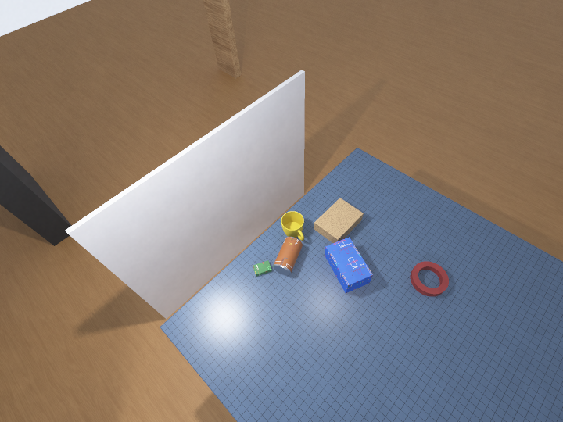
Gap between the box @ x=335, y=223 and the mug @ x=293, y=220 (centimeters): 3.9
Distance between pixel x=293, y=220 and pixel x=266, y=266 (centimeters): 21.2
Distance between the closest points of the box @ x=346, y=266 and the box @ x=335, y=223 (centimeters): 1.5
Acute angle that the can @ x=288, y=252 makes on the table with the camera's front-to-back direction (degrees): 27
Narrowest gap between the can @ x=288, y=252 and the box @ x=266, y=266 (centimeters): 0.9
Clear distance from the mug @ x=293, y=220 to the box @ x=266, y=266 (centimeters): 12.0
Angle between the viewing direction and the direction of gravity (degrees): 35
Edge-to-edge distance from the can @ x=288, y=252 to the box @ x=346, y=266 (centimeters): 8.1
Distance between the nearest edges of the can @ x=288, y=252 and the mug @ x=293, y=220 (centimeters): 1.4
